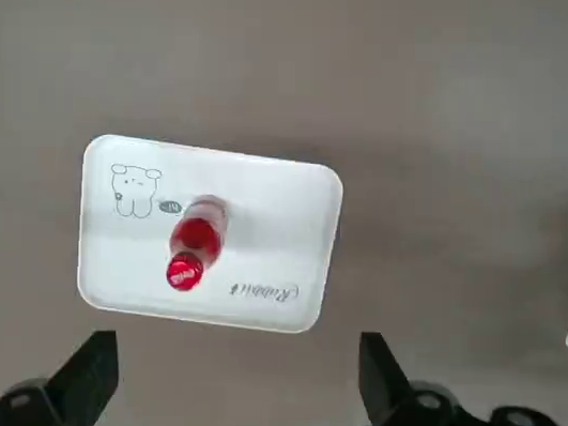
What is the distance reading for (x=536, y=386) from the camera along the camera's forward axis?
1.977 ft

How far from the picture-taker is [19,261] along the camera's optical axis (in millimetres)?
503

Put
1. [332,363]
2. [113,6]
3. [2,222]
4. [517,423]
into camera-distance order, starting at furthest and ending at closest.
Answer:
1. [332,363]
2. [2,222]
3. [113,6]
4. [517,423]

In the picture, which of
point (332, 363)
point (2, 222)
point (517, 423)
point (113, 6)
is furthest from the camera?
point (332, 363)

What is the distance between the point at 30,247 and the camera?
19.66 inches

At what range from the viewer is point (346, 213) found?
0.519 m

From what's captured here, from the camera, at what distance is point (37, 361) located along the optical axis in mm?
538

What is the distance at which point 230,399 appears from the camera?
1.877 feet

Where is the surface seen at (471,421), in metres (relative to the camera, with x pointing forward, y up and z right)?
(0.101, -0.049, 0.044)

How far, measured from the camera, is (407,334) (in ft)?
1.859

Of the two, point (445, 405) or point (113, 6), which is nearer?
point (445, 405)

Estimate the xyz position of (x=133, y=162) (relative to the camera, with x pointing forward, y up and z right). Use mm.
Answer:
(484, 61, -180)

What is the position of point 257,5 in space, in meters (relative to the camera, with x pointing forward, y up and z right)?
(0.452, 0.230, -0.030)

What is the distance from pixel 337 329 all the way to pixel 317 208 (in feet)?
0.555

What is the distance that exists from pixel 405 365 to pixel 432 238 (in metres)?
0.183

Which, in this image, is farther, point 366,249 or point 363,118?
point 366,249

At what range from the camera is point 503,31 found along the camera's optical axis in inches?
18.88

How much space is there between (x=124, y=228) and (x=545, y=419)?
482 mm

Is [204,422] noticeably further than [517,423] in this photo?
Yes

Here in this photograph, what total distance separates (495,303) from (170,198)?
0.445 meters

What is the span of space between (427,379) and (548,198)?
287mm

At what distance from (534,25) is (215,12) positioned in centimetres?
36.3

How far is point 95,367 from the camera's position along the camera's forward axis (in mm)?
122
